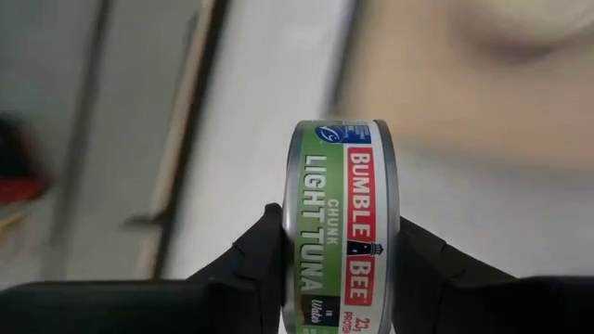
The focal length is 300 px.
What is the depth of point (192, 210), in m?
0.434
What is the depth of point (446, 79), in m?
0.215
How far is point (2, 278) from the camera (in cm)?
148.9
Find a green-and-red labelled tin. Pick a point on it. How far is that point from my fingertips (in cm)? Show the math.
Where the fingertips would meet: pixel (328, 222), depth ≈ 11.0 cm
Green-and-red labelled tin: pixel (339, 223), depth ≈ 8.4 cm
Ahead = object depth − fingertip depth = 8.4 − 11.0 = -2.6 cm
Right of the fingertips ≈ 0.1 cm
Down from the fingertips ≈ -0.4 cm
Distance = √(ahead² + right² + down²) = √((-2.6)² + 0.1² + (-0.4)²) = 2.6 cm
